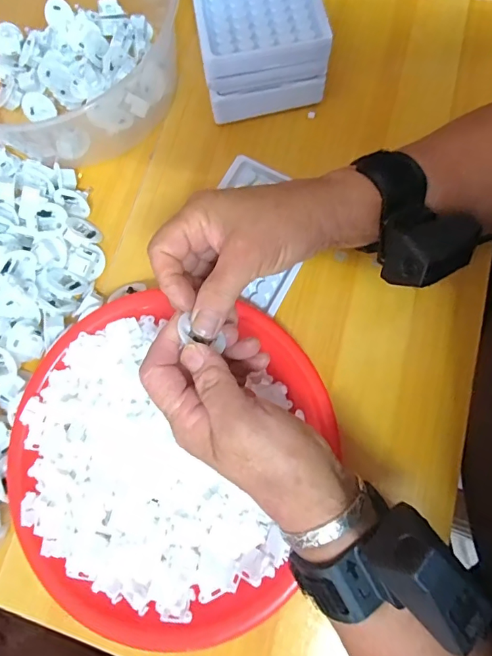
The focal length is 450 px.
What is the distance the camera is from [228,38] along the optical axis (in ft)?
1.051

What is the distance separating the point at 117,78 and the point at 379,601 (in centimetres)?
43.3

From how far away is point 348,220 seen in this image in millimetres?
275

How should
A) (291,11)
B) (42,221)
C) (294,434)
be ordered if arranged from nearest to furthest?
(294,434)
(291,11)
(42,221)

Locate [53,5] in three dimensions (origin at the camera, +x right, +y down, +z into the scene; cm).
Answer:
(-19.0, -31.7, 39.7)

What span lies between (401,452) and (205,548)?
0.497 ft

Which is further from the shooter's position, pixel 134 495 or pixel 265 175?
pixel 265 175

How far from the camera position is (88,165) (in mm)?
387

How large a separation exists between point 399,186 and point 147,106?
24.1 cm

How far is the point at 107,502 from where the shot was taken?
33.2 centimetres

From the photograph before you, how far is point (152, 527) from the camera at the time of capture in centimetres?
33.2

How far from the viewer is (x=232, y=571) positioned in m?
0.325

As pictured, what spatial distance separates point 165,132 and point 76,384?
0.232m

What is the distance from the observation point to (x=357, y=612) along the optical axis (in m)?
0.252

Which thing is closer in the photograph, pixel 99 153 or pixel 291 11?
pixel 291 11

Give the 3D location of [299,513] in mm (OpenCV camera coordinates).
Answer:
(27, 93, 248)

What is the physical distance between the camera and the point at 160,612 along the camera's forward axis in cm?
31.9

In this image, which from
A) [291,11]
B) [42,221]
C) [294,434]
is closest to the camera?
[294,434]

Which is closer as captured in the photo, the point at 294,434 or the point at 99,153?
the point at 294,434

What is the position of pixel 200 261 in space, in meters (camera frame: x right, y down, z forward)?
(-0.032, -0.047, 0.304)

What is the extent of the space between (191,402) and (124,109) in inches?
11.40

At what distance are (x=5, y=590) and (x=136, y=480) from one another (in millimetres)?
122

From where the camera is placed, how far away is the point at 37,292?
357 millimetres
